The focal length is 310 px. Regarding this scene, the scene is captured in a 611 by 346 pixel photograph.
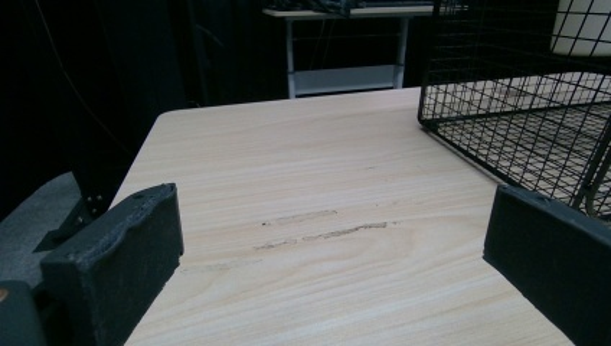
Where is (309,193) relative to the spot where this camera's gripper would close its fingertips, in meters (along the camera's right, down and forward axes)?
(-0.007, 0.010, 0.159)

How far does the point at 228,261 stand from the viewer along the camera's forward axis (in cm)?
20.5

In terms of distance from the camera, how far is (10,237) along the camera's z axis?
40.63 inches

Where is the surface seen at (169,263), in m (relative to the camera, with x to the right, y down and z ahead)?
(-0.036, 0.024, 0.082)

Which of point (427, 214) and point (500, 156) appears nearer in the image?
point (427, 214)

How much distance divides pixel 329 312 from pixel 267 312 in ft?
0.111

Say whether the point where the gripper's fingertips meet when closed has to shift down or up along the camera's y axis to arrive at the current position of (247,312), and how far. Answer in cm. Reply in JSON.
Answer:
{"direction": "down", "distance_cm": 6.9}

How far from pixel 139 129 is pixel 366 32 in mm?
1675

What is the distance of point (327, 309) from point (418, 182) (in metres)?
0.156

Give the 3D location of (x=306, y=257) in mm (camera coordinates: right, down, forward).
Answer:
(0, 55, 206)

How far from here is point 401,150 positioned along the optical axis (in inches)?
13.30

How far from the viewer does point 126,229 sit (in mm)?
64

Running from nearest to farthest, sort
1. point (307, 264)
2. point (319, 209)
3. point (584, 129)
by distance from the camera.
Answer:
point (307, 264) < point (319, 209) < point (584, 129)

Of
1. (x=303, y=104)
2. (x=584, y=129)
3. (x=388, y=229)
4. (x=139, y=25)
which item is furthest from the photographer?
(x=139, y=25)

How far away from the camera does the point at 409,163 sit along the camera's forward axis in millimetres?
311

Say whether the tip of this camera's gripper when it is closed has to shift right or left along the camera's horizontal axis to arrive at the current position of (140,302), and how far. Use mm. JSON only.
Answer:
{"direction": "left", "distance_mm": 46}

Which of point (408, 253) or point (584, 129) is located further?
point (584, 129)

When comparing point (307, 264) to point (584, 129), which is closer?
point (307, 264)

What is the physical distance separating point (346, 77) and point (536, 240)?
6.587 ft

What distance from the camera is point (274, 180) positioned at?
0.295 m

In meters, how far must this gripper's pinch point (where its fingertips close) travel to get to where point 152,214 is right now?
0.061

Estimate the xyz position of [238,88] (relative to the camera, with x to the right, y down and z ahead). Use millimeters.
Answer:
(-457, -576, 2127)

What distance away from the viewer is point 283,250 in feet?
0.696

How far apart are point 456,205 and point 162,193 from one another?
0.230 meters

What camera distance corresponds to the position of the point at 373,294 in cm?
17.7

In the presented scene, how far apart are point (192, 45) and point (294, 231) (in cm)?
153.3

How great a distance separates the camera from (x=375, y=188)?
10.85 inches
